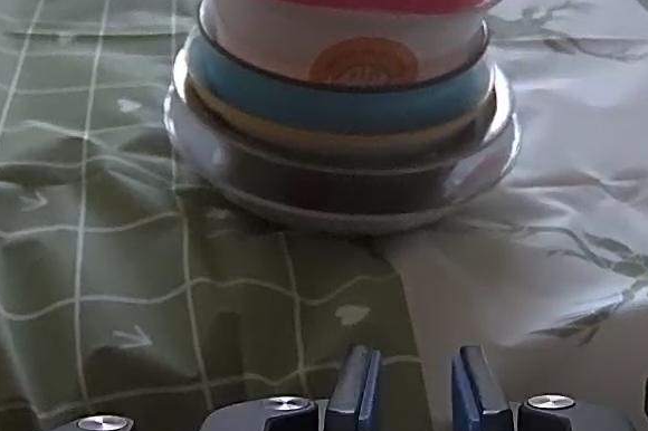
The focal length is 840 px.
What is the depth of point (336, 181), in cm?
37.0
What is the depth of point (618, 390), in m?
0.330
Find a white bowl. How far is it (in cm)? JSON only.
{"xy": [311, 44], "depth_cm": 34.3}
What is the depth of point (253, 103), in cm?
35.9
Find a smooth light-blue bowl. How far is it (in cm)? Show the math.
Position in the image: (280, 99)
Edge pixels: (190, 74), (482, 97)
Apparent span = √((482 − 190)² + (97 − 74)²) = 293 px
Physical span ≈ 13.5 cm
Distance = focal length × physical span / apparent span = 840 × 13.5 / 293 = 38.7 cm
